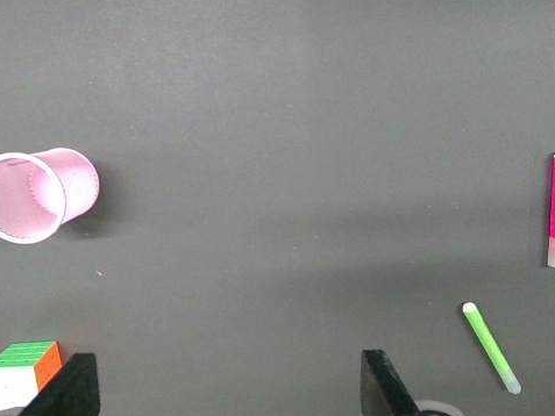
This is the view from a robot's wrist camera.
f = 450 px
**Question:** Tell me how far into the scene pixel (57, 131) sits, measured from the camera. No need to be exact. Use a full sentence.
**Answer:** By my estimate, pixel (57, 131) is 20 in from the camera.

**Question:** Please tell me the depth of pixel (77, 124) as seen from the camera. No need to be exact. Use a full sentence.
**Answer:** Looking through the camera, pixel (77, 124) is about 20 in away.

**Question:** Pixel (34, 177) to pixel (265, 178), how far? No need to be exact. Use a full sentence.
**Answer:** The segment joining pixel (34, 177) and pixel (265, 178) has a length of 10 in.

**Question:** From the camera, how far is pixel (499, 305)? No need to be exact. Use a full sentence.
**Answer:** Measured from the camera, pixel (499, 305) is 21 in away.

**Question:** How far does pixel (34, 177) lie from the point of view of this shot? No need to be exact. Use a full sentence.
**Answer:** Relative to the camera, pixel (34, 177) sits at a depth of 20 in.

